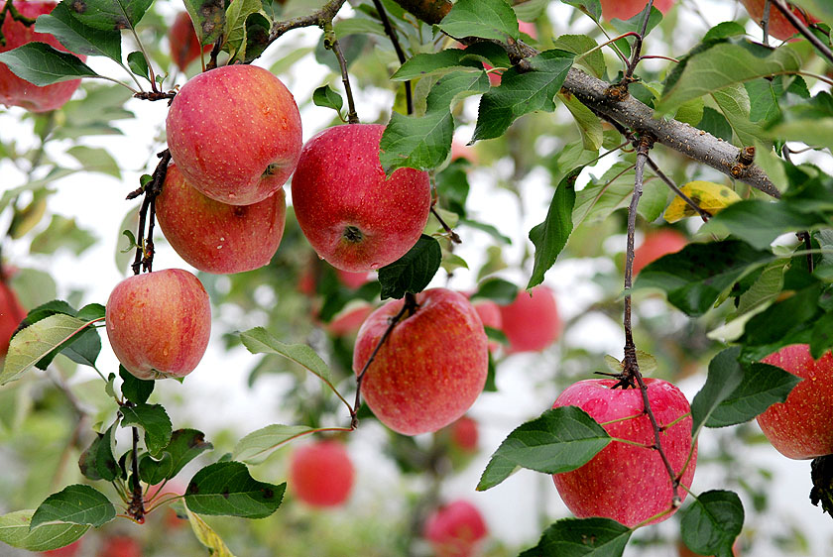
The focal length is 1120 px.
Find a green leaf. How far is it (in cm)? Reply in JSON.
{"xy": [725, 70], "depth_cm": 57.5}
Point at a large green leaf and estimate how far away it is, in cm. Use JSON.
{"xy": [546, 445], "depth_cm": 61.3}
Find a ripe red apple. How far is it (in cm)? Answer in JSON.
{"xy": [358, 199], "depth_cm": 68.9}
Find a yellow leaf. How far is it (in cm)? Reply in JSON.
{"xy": [702, 199], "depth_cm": 71.5}
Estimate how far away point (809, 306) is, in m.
0.546
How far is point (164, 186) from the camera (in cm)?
70.2
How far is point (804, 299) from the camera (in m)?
0.546
